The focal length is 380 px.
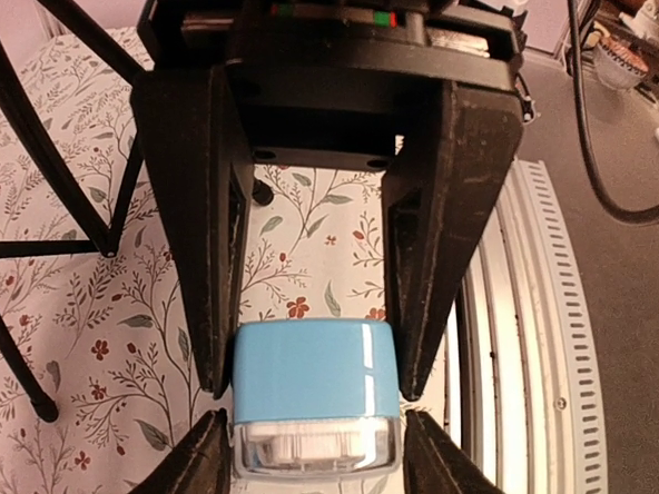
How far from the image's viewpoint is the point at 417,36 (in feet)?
0.251

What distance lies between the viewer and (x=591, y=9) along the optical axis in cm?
47.1

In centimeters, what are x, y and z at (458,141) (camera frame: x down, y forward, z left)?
(-2.2, 7.6, -2.8)

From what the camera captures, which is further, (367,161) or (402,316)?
(367,161)

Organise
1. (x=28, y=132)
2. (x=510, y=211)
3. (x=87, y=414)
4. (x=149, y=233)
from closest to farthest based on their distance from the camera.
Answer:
(x=28, y=132) < (x=87, y=414) < (x=149, y=233) < (x=510, y=211)

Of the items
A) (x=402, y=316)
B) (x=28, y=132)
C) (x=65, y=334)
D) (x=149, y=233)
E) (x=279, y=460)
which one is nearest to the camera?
(x=279, y=460)

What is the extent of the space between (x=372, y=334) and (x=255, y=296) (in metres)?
0.226

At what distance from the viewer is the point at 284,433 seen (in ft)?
0.242

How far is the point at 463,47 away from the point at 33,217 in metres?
0.428

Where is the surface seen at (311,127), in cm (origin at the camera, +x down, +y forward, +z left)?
(-3.7, 11.4, 0.6)

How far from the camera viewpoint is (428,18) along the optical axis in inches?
3.12

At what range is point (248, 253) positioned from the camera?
32.2 cm

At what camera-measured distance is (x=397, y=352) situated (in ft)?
0.315

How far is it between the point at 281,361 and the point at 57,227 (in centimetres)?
36.1

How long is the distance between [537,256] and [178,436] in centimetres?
35.5

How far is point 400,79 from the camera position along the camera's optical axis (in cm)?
7.8

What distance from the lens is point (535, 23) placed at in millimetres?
545

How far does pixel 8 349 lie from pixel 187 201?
0.217 metres

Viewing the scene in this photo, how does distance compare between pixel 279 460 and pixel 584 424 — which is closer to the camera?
pixel 279 460

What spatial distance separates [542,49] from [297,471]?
2.593ft

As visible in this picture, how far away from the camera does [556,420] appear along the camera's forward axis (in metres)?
0.257

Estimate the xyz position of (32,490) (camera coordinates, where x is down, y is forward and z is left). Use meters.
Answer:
(0.196, 0.193, 0.232)
